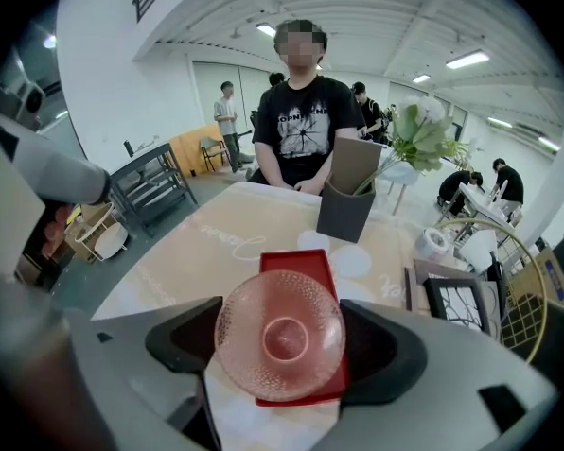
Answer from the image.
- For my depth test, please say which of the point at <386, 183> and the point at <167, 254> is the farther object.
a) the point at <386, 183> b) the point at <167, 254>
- a)
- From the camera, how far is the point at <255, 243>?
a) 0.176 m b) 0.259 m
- b)
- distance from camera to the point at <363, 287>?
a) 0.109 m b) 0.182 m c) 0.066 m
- b)
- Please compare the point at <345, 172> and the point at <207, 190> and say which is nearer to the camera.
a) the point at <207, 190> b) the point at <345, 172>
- b)
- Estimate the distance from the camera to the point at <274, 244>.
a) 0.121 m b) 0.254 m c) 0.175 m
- b)
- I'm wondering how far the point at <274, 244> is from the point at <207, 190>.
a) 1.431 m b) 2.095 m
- b)
